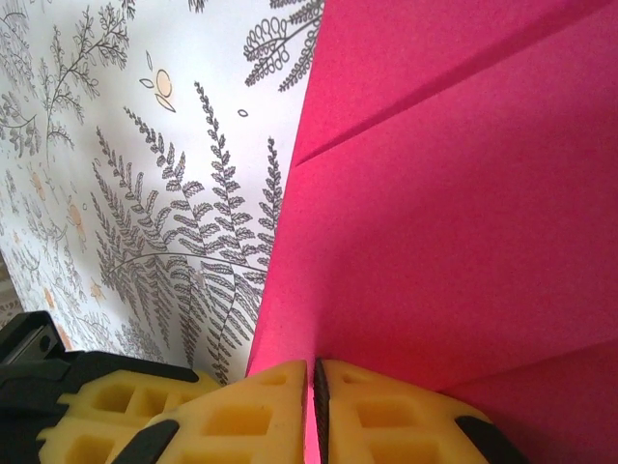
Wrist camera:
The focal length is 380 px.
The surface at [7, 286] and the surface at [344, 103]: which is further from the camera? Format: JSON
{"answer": "surface at [7, 286]"}
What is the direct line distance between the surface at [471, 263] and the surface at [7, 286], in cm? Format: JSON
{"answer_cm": 63.4}
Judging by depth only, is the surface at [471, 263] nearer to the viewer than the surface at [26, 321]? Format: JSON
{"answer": true}
